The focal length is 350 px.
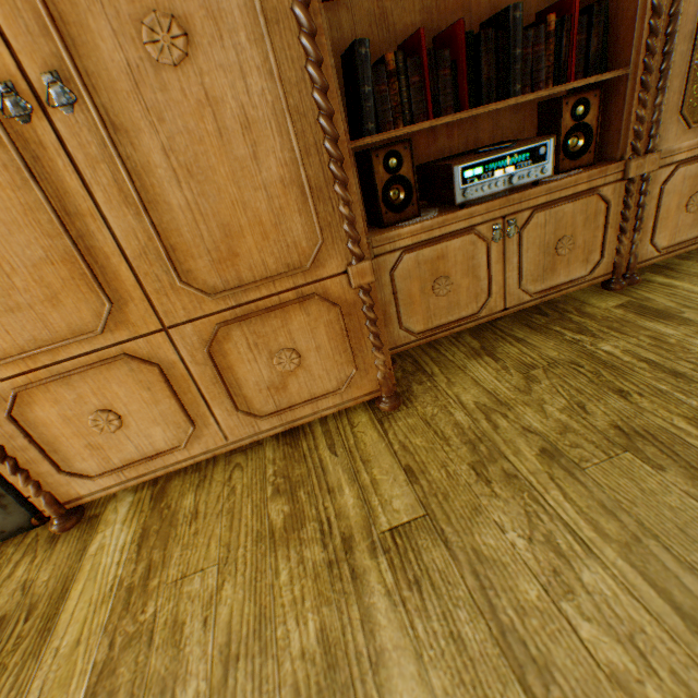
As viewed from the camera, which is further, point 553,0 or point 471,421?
point 553,0

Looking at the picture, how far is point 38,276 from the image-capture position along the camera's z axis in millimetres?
947

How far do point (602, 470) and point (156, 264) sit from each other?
141 cm

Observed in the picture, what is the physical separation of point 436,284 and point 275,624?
52.1 inches

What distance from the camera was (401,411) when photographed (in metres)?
1.40

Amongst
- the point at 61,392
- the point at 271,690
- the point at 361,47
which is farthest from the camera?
the point at 361,47

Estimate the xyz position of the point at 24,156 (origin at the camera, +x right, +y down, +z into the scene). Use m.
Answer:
(-0.78, -0.46, 0.84)

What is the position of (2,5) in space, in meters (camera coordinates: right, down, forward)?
(-0.72, -0.71, 0.73)

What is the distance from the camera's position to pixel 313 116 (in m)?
0.95

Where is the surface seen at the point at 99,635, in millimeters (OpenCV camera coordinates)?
(-663, 762, 929)

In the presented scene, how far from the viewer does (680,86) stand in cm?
146

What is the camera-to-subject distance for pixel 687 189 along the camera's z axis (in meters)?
1.69

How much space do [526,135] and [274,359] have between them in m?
1.66

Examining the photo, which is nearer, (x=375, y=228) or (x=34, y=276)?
(x=34, y=276)

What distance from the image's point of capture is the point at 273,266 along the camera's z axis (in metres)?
1.09

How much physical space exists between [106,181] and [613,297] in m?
2.15

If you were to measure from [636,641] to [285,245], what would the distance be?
4.05 ft

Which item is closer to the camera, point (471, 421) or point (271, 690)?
point (271, 690)

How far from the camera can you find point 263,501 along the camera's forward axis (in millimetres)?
1181

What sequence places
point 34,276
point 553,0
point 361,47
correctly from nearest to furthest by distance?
point 34,276, point 361,47, point 553,0

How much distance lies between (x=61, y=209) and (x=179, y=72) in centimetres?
46

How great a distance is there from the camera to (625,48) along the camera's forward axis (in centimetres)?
140

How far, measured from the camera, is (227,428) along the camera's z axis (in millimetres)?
1306
